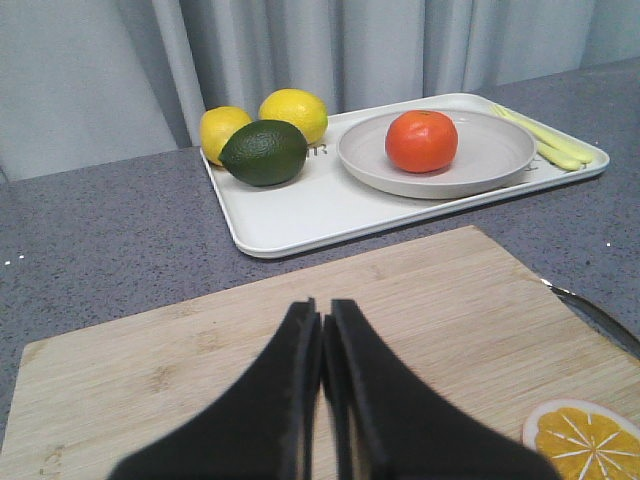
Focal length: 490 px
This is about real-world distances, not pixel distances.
From the spot at pixel (82,414) to the spot at pixel (542,80) it is 74.8 centimeters.
The z-distance from the camera to the spot at pixel (289,426) is 6.7 centimeters.
The spot at pixel (143,32) is at a depth of 55.4 centimeters.
Seen from the camera, the spot at pixel (96,179) lies at a depth of 54.9 centimeters.
Between the spot at pixel (82,414) and the spot at pixel (270,248), the one that comes first in depth is the spot at pixel (82,414).
The camera's distance to the spot at pixel (433,295) comes out to 32.6 centimeters.
